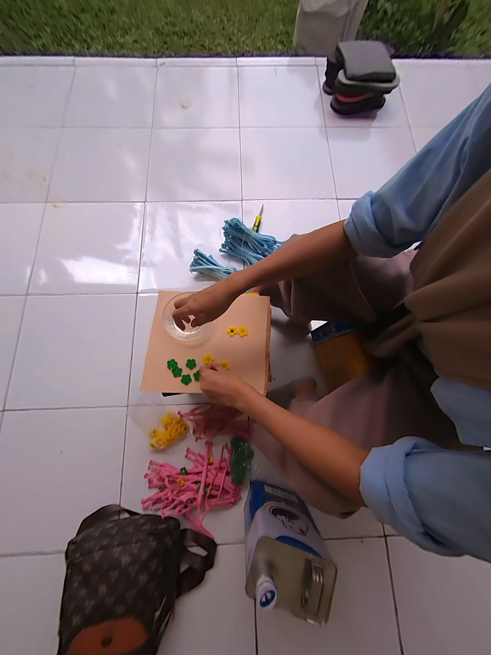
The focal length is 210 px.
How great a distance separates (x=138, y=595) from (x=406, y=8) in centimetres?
272.2

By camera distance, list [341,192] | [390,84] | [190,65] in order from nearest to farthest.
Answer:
[390,84], [190,65], [341,192]

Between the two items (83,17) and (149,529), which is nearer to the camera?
(149,529)

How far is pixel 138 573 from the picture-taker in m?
0.48

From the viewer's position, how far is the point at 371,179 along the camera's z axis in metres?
1.20

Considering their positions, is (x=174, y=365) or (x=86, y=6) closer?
(x=174, y=365)

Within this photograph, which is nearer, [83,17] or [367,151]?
[367,151]

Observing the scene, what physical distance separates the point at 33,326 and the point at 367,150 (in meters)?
1.65

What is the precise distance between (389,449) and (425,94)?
1.66m

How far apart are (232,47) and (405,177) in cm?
188.7

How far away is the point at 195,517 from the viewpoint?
591 mm

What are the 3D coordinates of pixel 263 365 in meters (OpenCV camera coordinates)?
(0.043, 0.089, 0.489)

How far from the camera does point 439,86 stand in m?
1.01

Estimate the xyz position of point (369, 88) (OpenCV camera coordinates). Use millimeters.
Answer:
(504, -967, 853)

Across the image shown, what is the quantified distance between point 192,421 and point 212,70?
152.2 cm

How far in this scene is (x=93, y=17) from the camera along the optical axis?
1285 millimetres

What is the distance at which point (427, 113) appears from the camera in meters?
1.07

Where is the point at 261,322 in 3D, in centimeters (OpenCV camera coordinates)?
(3.7, -1.2, 50.8)

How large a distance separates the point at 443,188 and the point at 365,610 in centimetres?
119.6

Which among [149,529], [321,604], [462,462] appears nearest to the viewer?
[462,462]

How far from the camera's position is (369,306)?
0.40 meters

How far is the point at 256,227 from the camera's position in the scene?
773 mm

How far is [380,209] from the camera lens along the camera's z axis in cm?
26.8
